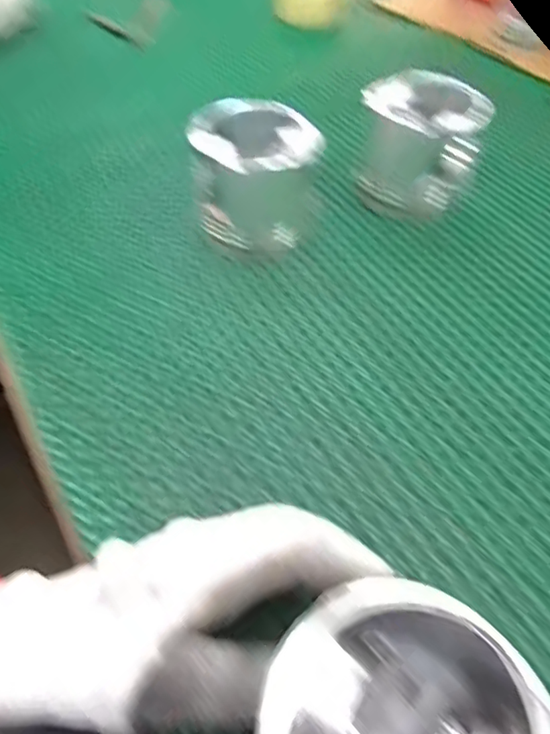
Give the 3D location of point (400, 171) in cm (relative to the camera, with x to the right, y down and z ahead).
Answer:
(11.2, -17.4, 47.8)

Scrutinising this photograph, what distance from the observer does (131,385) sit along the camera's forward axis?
361mm

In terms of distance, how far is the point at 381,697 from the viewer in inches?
8.55

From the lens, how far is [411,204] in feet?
1.565

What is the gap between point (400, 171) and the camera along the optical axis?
47.8cm

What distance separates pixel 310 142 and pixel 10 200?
0.910 feet

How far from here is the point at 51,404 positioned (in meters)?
0.352

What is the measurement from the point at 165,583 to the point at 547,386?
28.6 cm

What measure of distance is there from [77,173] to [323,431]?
13.95 inches

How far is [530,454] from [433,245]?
0.669 feet

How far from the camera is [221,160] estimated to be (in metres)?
0.384

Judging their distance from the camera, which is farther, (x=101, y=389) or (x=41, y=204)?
(x=41, y=204)

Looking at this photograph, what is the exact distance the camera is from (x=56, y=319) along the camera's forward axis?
398 millimetres

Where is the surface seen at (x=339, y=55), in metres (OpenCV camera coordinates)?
(0.094, -0.452, 0.781)

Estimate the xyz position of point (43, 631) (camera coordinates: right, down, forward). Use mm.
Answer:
(-87, 99, 202)

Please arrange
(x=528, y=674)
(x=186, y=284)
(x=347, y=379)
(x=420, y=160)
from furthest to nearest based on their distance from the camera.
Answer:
(x=420, y=160) > (x=186, y=284) > (x=347, y=379) > (x=528, y=674)

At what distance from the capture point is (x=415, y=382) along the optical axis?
1.200ft

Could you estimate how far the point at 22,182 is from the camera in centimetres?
50.0

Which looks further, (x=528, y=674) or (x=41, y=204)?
(x=41, y=204)

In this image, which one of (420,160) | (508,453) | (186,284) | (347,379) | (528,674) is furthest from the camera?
(420,160)

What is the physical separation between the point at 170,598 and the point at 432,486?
0.178 metres

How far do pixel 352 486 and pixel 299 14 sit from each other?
28.22 inches
